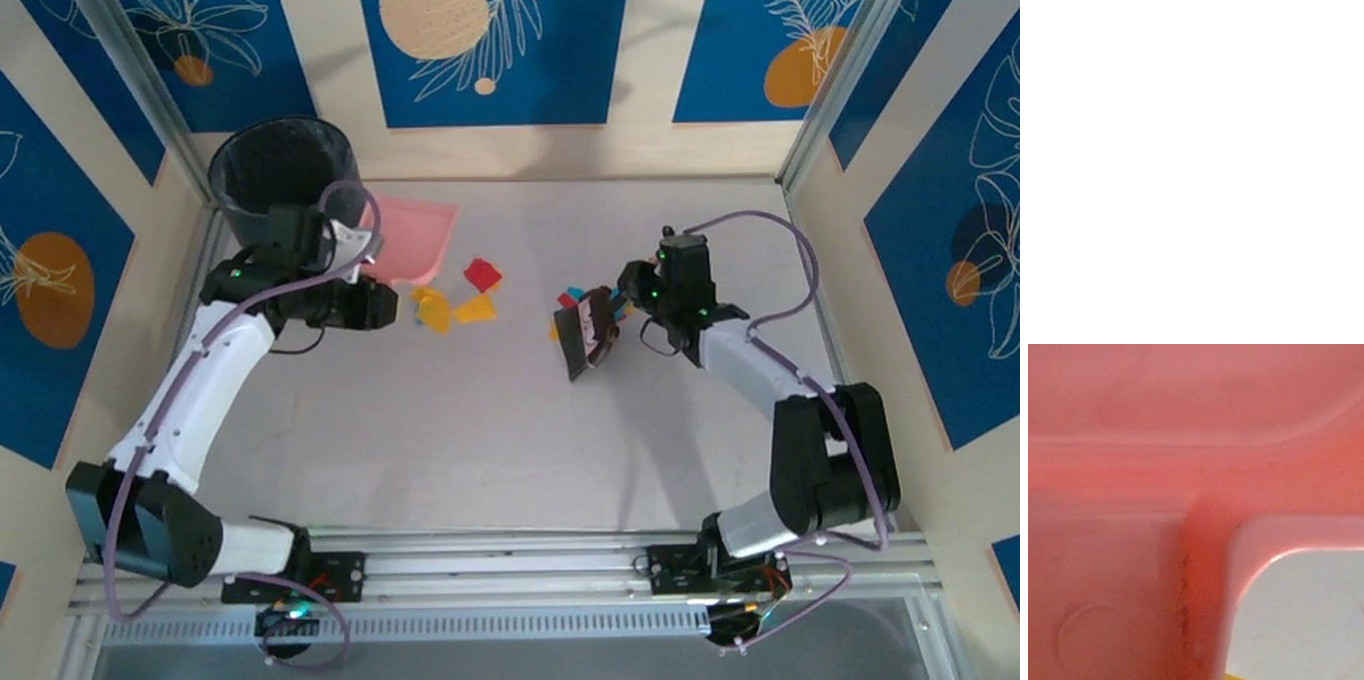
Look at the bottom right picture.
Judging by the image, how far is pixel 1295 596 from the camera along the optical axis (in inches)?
15.89

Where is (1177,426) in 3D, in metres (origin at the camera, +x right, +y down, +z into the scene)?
(-0.003, -0.014, 0.087)

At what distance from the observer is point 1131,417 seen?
0.09 metres

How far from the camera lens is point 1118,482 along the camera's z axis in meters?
0.07

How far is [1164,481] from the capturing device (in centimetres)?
7.2

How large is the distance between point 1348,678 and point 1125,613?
393mm

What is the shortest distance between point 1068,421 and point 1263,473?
0.03 metres

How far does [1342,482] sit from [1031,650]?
0.05 meters

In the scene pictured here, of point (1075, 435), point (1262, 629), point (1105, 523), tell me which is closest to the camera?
point (1105, 523)

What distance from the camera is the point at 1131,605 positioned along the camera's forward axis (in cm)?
6.4

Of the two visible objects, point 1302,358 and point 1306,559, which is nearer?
point 1302,358

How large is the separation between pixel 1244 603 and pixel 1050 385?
12.42 inches

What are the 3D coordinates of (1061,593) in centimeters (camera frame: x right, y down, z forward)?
(-1.6, 0.9, 6.1)

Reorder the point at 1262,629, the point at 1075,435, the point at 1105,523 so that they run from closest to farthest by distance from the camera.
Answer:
the point at 1105,523
the point at 1075,435
the point at 1262,629

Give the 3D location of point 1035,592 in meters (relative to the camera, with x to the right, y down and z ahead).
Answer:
(-0.018, 0.009, 0.060)

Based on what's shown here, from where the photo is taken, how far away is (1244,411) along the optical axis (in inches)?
3.52

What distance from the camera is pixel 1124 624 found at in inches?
2.52

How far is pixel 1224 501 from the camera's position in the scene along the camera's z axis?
0.07 m

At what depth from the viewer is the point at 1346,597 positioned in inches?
16.91

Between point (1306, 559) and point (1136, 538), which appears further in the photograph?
point (1306, 559)

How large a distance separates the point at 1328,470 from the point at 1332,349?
0.077ft

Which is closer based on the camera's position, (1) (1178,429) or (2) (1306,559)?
(1) (1178,429)
